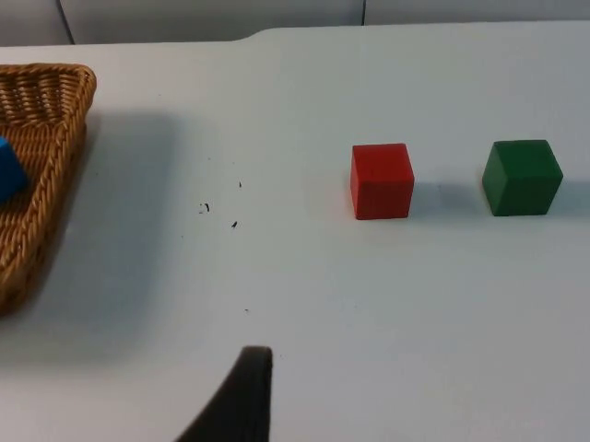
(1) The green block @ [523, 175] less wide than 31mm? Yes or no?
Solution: no
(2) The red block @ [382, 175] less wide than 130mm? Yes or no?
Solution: yes
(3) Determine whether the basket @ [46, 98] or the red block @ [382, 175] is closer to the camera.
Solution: red block
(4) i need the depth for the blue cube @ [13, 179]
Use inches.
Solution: 20.4
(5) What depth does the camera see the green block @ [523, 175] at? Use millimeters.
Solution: 477
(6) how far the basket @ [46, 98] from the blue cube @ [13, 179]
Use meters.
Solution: 0.114
